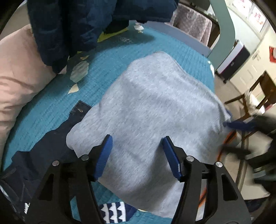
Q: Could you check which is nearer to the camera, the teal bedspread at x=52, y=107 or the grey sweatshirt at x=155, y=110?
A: the grey sweatshirt
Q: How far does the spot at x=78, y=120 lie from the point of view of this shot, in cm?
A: 23.1 cm
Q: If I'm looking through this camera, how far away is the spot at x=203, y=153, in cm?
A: 13.8 cm
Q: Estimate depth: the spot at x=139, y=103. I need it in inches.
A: 5.2 in
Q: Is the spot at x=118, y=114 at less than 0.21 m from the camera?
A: yes
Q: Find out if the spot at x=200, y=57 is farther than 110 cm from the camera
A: no
